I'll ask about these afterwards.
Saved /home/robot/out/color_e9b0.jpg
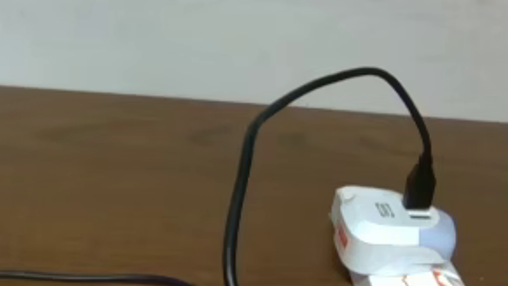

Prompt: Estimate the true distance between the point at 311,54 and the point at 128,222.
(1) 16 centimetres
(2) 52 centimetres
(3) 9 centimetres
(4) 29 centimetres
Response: (4)

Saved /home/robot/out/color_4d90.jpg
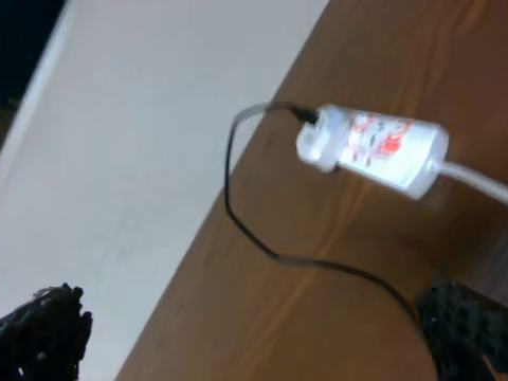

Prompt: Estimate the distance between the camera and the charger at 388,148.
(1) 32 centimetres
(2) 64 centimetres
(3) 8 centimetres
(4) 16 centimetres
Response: (1)

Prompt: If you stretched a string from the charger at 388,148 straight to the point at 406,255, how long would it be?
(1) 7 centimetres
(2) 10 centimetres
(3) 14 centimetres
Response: (2)

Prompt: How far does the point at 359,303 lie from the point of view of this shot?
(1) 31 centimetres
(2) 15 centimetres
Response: (1)

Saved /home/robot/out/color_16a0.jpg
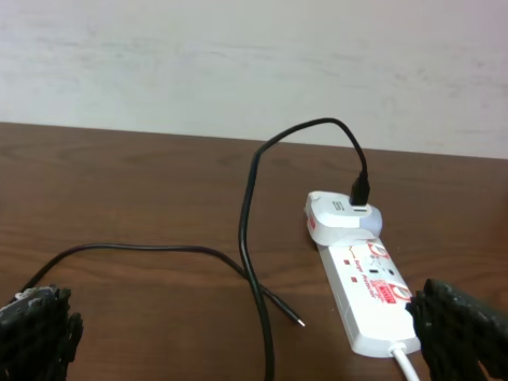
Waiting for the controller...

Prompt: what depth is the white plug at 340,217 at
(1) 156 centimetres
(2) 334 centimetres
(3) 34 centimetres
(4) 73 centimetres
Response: (3)

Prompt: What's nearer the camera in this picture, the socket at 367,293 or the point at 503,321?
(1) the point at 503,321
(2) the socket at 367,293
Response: (1)

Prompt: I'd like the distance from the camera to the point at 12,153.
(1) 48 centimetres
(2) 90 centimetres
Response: (1)

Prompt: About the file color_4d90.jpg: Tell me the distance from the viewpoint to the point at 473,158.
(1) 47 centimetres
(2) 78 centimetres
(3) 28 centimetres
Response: (3)

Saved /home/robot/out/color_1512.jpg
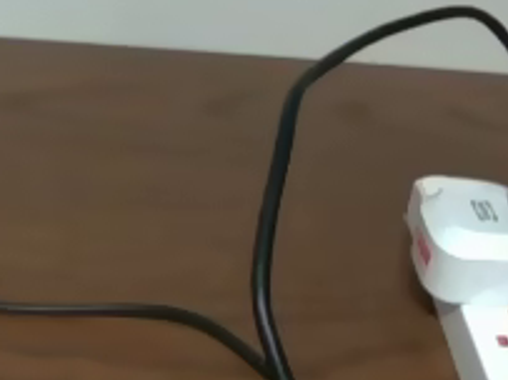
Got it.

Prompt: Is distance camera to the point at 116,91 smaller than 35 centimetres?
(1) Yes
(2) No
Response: (2)

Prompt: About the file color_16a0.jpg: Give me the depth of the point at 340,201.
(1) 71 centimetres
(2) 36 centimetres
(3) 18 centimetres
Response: (2)

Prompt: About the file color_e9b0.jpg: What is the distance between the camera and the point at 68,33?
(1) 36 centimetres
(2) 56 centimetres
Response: (2)

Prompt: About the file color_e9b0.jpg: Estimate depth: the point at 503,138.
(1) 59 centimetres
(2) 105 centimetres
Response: (1)

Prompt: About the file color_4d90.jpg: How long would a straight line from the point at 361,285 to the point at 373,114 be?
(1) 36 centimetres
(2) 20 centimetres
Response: (2)

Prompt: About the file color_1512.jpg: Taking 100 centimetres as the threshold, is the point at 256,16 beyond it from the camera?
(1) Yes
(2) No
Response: (2)

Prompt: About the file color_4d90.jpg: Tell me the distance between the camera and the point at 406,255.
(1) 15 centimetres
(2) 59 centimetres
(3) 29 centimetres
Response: (3)

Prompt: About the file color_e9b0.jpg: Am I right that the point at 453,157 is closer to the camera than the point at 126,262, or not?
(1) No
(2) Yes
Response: (1)

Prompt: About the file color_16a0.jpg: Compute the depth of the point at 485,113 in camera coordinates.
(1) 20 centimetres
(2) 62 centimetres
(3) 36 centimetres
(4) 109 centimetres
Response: (2)

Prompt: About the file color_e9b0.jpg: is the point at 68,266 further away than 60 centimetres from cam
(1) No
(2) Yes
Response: (1)

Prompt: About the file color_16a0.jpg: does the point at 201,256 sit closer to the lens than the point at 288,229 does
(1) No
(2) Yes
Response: (2)

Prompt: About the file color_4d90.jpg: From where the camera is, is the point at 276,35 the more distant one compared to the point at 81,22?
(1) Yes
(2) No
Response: (1)

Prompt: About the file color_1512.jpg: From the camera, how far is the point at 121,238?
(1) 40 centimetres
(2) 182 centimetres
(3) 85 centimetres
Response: (1)

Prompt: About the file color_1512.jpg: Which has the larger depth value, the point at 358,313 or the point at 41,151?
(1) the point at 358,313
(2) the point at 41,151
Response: (2)

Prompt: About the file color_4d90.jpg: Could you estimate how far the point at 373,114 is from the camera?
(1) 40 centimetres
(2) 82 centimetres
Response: (1)

